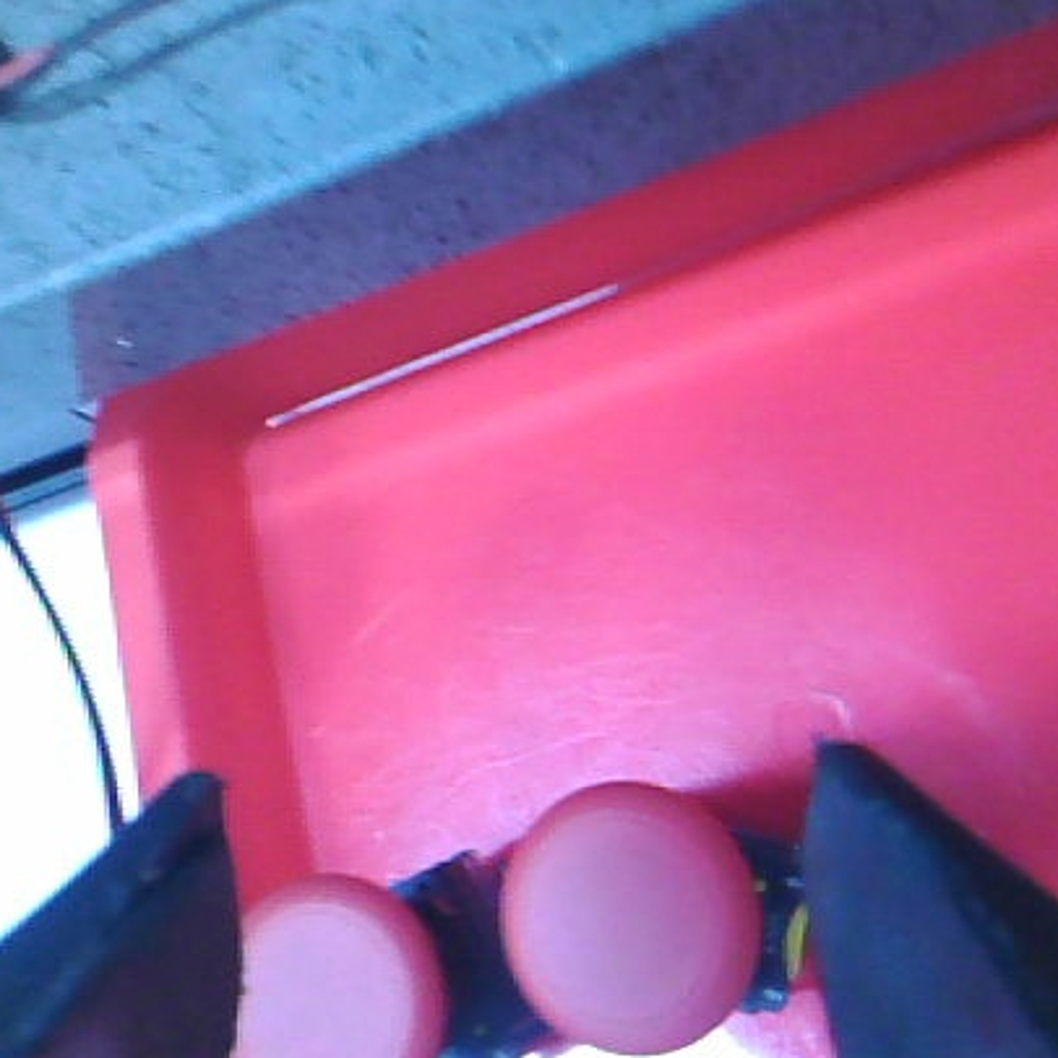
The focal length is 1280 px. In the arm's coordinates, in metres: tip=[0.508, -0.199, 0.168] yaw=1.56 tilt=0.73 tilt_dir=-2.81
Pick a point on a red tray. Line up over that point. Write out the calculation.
Red tray: pixel (957, 472)
Where the gripper would land: (680, 884)
Offset right in the picture ≈ 0.047 m
Offset up in the picture ≈ 0.080 m
Picture right, in the arm's axes = (cos(yaw), sin(yaw)) = (cos(1.56), sin(1.56)) = (0.011, 1.000)
Picture up, in the arm's axes = (-sin(yaw), cos(yaw)) = (-1.000, 0.011)
Move = offset right × picture right + offset up × picture up = 0.047 × (0.011, 1.000) + 0.080 × (-1.000, 0.011) = (-0.079, 0.048) m
New position = tip + move = (0.508, -0.199) + (-0.079, 0.048) = (0.429, -0.151) m
Length of the move = √((-0.079)² + 0.048²) = 0.092 m
Already lined up (within 0.02 m)? 0.092 ≥ 0.02, so no
